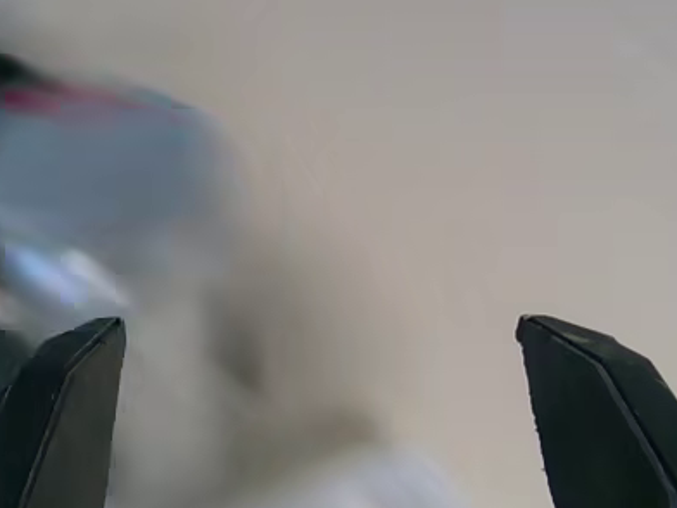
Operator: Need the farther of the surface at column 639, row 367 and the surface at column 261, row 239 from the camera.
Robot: the surface at column 261, row 239
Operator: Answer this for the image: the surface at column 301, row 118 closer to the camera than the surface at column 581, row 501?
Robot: no
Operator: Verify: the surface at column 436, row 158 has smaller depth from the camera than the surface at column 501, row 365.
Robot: no
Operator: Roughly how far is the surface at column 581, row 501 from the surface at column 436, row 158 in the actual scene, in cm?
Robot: 33.5 cm
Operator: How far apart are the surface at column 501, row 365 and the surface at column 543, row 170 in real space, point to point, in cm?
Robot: 14.9 cm
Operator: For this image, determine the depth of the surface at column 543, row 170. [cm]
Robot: 43.1 cm
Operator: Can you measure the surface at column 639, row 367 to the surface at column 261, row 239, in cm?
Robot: 27.4 cm
